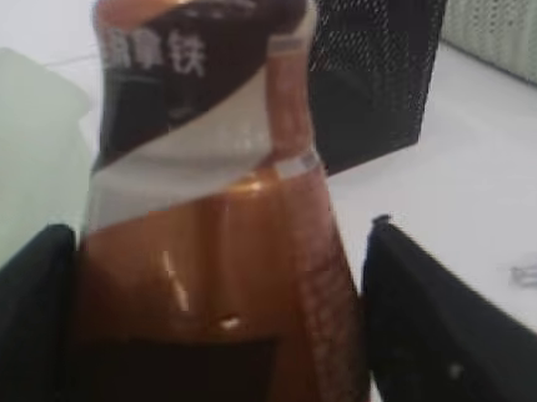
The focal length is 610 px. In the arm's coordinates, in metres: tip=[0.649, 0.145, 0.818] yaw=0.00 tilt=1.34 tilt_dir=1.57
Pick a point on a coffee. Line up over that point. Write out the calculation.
Coffee: pixel (209, 206)
Going straight down, the gripper lands at: (220, 272)
Gap right in the picture ≈ -0.003 m
Gap up in the picture ≈ -0.017 m, ignoring height (the point only appears above the landing spot because of the viewpoint)
Picture right, in the arm's axes = (cos(yaw), sin(yaw)) = (cos(0.00), sin(0.00)) = (1.000, 0.000)
Picture up, in the arm's axes = (-sin(yaw), cos(yaw)) = (0.000, 1.000)
Move = gap right × picture right + gap up × picture up = -0.003 × (1.000, 0.000) + (-0.017) × (0.000, 1.000) = (-0.003, -0.017) m
Target = tip + move = (0.649, 0.145) + (-0.003, -0.017) = (0.646, 0.128) m
Length of the move = √((-0.003)² + (-0.017)²) = 0.017 m
Lined up before moving (within 0.02 m)? 0.017 < 0.02, so yes
